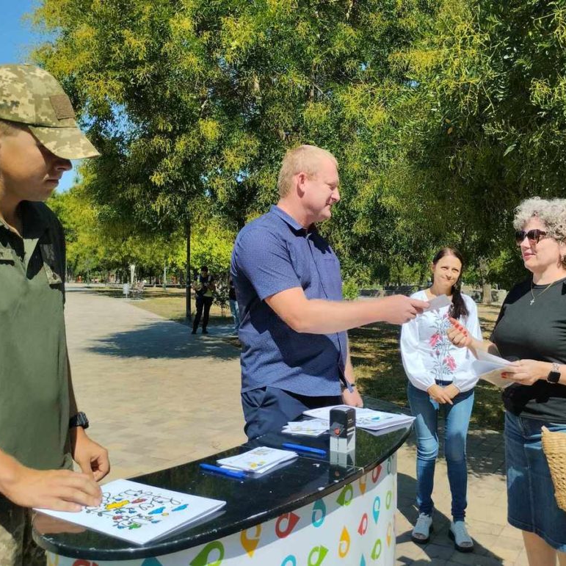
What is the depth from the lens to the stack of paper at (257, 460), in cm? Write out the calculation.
Edges: (217, 463), (297, 455)
Actual size parallel to the image plane ≈ 30.0 cm
Apparent size = √((297 − 217)² + (463 − 455)²) = 80 px
Focal length ≈ 560 px
Distance from the camera = focal length × actual size ÷ apparent size = 560 × 30.0 ÷ 80 = 210.0 cm
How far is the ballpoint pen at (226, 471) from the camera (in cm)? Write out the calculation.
Edges: (199, 466), (247, 477)
Actual size parallel to the image plane ≈ 17.4 cm
Apparent size = √((247 − 199)² + (477 − 466)²) = 49 px
Distance from the camera = focal length × actual size ÷ apparent size = 560 × 17.4 ÷ 49 = 198.9 cm
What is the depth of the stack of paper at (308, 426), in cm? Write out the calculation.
Edges: (283, 427), (329, 427)
Actual size parallel to the image plane ≈ 20.6 cm
Apparent size = 329 − 283 = 46 px
Distance from the camera = focal length × actual size ÷ apparent size = 560 × 20.6 ÷ 46 = 250.8 cm
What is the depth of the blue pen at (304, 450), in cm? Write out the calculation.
Edges: (282, 445), (326, 454)
Actual size parallel to the image plane ≈ 18.3 cm
Apparent size = √((326 − 282)² + (454 − 445)²) = 45 px
Distance from the camera = focal length × actual size ÷ apparent size = 560 × 18.3 ÷ 45 = 227.7 cm
